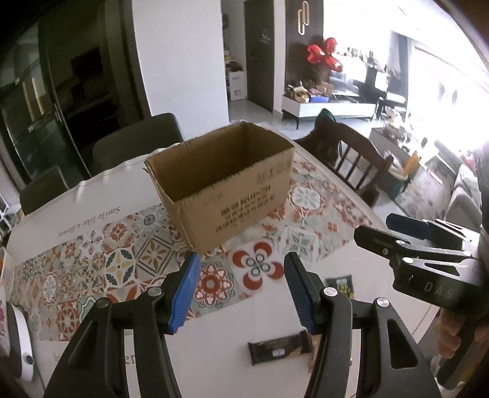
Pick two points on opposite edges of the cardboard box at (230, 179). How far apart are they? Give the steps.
Real span ≈ 20.2 cm
Edge pixels: (207, 133), (253, 224)
Apparent span = √((253 − 207)² + (224 − 133)²) = 102 px
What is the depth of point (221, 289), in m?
0.295
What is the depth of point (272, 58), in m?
2.034
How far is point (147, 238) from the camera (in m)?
0.367
